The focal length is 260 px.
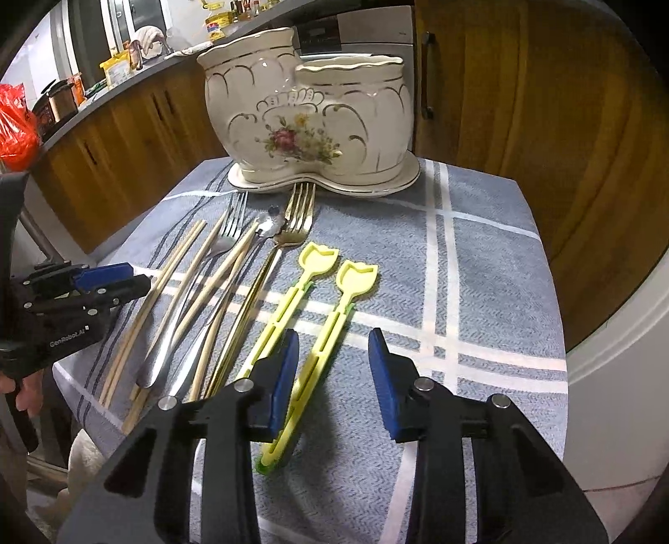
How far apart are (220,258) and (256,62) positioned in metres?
0.16

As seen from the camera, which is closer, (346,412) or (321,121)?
(346,412)

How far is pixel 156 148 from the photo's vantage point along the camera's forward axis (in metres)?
0.92

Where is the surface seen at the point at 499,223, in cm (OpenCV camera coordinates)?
(14.3, -4.3, 18.3)

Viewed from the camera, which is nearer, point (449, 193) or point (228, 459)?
point (228, 459)

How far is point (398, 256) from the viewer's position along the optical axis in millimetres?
175

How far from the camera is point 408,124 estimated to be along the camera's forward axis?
16.1 centimetres

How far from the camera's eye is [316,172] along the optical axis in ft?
0.68

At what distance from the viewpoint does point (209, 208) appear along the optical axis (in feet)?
0.79

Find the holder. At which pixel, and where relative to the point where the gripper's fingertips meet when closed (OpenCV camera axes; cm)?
(308, 125), offset (-1.7, -14.2, 3.1)

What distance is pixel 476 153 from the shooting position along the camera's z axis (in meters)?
0.31

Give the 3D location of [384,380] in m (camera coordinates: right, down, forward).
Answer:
(0.019, 0.037, 0.084)

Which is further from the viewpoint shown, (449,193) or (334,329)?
(449,193)

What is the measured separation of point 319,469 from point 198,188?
30.5 cm

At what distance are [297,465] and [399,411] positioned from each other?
7.2 centimetres

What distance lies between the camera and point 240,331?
149 mm

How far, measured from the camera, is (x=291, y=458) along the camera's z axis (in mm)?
102

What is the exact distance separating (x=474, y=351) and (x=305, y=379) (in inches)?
3.74
